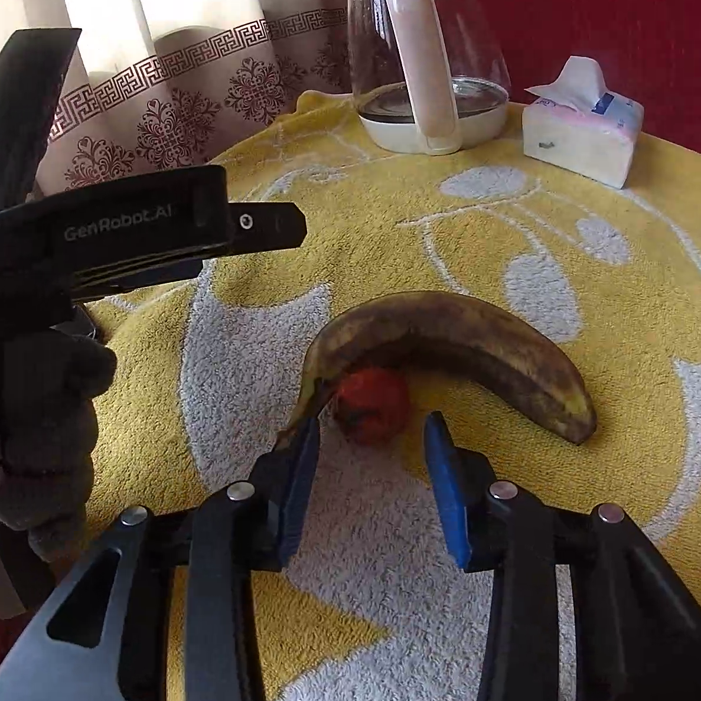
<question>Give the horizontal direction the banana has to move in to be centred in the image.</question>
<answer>left</answer>
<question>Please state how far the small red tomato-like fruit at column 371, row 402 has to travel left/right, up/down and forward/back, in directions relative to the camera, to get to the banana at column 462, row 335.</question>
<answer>1.3 inches right; 0.9 inches up; 0.1 inches forward</answer>
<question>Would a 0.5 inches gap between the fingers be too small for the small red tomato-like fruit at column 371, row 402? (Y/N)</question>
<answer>Y</answer>
